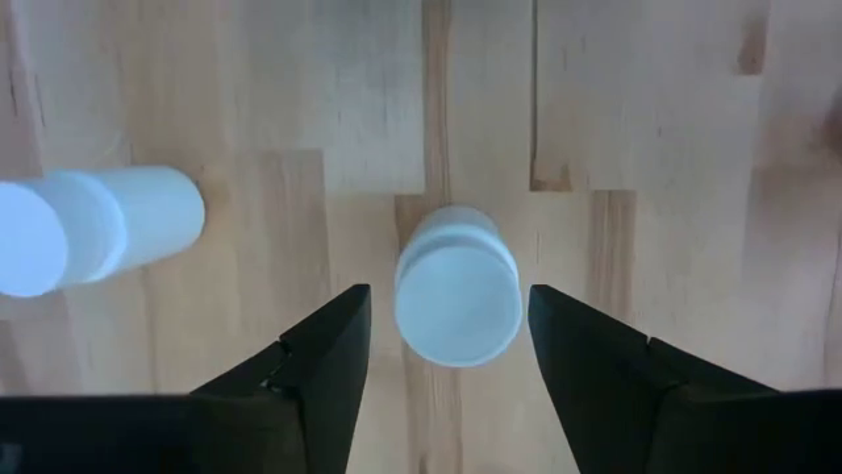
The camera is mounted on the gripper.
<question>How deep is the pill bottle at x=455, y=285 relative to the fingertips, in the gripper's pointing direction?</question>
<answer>The pill bottle at x=455, y=285: 7 millimeters.</answer>
